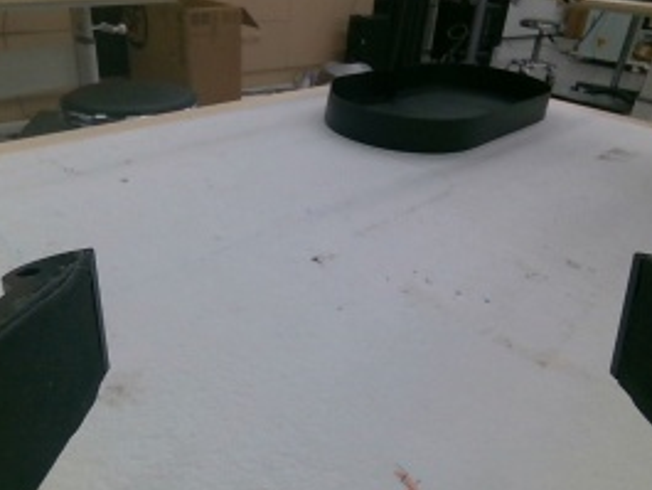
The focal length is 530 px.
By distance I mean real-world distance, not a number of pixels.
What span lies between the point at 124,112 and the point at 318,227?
3.111 feet

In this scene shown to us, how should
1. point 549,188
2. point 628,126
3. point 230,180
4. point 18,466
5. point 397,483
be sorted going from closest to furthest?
point 18,466 → point 397,483 → point 230,180 → point 549,188 → point 628,126

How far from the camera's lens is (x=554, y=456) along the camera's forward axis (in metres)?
0.184

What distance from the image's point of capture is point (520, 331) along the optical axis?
0.243 meters

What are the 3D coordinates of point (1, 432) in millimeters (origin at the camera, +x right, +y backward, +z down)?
(-37, -59, 21)

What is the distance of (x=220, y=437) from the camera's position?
175 millimetres

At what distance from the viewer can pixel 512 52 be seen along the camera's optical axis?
4.205 metres

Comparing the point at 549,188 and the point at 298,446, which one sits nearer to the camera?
the point at 298,446

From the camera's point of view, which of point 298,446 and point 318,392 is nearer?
point 298,446

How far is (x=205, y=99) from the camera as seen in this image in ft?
7.598

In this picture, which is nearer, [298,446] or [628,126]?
[298,446]

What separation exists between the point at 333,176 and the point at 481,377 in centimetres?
21.2

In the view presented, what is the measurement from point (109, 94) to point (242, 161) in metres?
0.965

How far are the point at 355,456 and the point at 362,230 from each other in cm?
16.3

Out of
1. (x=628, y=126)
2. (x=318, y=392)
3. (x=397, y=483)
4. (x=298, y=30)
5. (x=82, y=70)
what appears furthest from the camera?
(x=298, y=30)

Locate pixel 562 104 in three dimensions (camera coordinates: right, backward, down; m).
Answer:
(0.285, -0.654, -0.170)

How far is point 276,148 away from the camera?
42.9cm

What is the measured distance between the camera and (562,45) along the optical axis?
402.0 centimetres

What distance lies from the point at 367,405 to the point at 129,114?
1.084 meters

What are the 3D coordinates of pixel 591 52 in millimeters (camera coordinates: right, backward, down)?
(1851, -3772, -1341)

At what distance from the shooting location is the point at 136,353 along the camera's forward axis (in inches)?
8.04

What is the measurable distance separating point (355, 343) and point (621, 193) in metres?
0.296

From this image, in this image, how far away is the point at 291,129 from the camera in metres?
0.479
